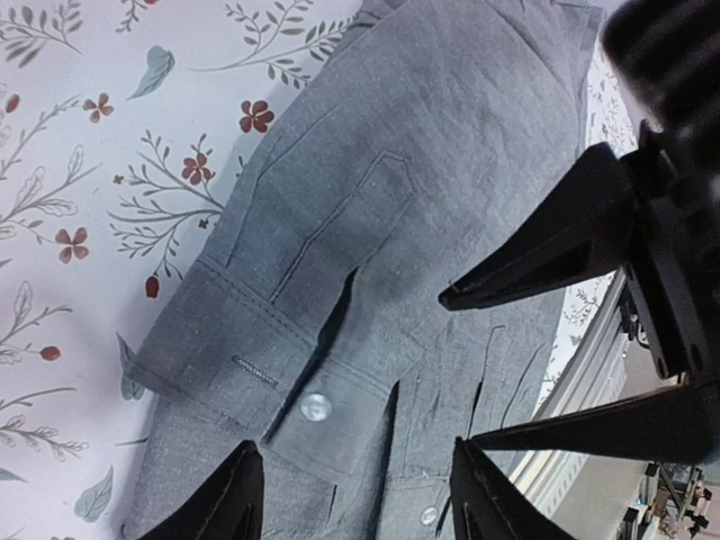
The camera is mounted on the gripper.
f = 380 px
What is the distance between the spot at pixel x=113, y=248 and the spot at pixel x=253, y=491, measured point to point?
A: 10.0cm
B: 6.4cm
Answer:
A
The spot at pixel x=288, y=317 is less than 10cm from camera, true?
A: No
B: Yes
Answer:
A
Pick the farther one: the spot at pixel x=498, y=390 or the spot at pixel x=253, y=491.
A: the spot at pixel x=253, y=491
B: the spot at pixel x=498, y=390
Answer:
B
Measure the straight-line distance from the spot at pixel x=249, y=311 to the spot at pixel x=450, y=324.
A: 6.1cm
B: 11.2cm
Answer:
B
Report the point-to-point distance between the spot at pixel x=288, y=317 and the spot at pixel x=169, y=99.
A: 5.6cm
B: 18.9cm
C: 3.1cm
D: 10.3cm
Answer:
D
If I'm looking through this camera, how far away is the spot at pixel x=169, y=99?
A: 22.1cm
B: 13.5cm
C: 8.3cm
Answer:
B
Tell me the distance from the camera to the spot at pixel x=249, y=311.
A: 8.4cm
B: 23.6cm
C: 14.1cm
D: 39.6cm
Answer:
C
which one closer to camera, the spot at pixel x=450, y=324 or the spot at pixel x=113, y=248?
A: the spot at pixel x=113, y=248
B: the spot at pixel x=450, y=324
Answer:
A
